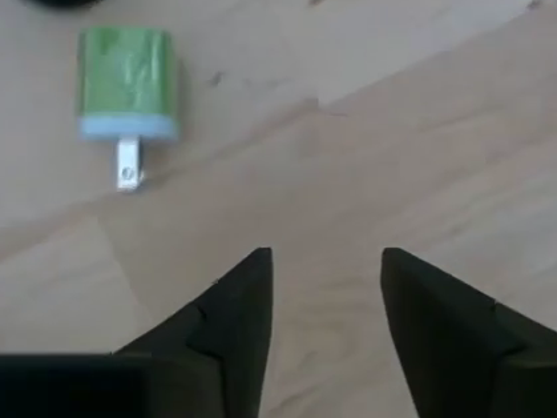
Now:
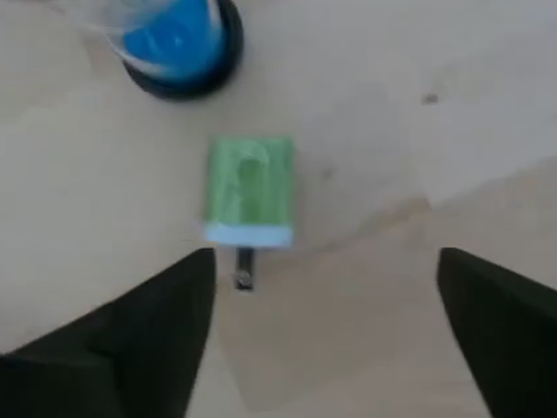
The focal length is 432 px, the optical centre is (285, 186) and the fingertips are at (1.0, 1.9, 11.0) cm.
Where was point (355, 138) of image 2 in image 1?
[242, 42]
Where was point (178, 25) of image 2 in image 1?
out of view
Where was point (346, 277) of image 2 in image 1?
[241, 183]
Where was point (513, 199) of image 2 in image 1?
[400, 96]
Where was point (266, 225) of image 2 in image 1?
[146, 115]
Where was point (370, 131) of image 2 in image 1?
[256, 35]
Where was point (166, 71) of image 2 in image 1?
out of view
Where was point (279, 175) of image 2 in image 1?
[157, 62]
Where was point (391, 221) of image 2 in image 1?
[282, 124]
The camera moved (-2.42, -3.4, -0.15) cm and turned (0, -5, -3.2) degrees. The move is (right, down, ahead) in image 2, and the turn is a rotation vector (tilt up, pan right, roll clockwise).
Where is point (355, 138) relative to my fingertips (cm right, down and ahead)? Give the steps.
Match in image 1: (242, 42)
Lens distortion: small
Corrected for the turn = (242, 42) rotated by (0, 5, 3.2) degrees = (288, 41)
Disparity in y = 41 - 138 = -97 px
Pixels from centre = 41 - 186 = -145 px
Depth = (focal length * move down - pixels from centre * move ahead) / disparity = (432 * (-3.4) - (-145) * (-0.15)) / (-97) = (-1468.8 - 21.75) / (-97) = -1490.55 / (-97) = 15.4 cm
Right of the camera = (x - centre x) * depth / focal length = (355 - 285) * 15.4 / 432 = 2.5 cm
Down from the camera = (y - centre y) * depth / focal length = (138 - 186) * 15.4 / 432 = -1.7 cm
Offset = (right, down, depth) - fingertips = (2.5, -1.7, 15.4) - (1.0, 1.9, 11.0) = (1.5, -3.6, 4.4) cm
Between the fingers? no
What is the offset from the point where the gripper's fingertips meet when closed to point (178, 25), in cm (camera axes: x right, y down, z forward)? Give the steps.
Match in image 1: out of view, so can't triangulate
Depth by eye ≈ 13.3 cm
Right of the camera = (x - centre x) * depth / focal length = (178 - 285) * 13.3 / 432 = -3.3 cm
Down from the camera = (y - centre y) * depth / focal length = (25 - 186) * 13.3 / 432 = -5.0 cm
Offset = (right, down, depth) - fingertips = (-3.3, -5.0, 13.3) - (1.0, 1.9, 11.0) = (-4.3, -6.9, 2.3) cm
Between the fingers? no
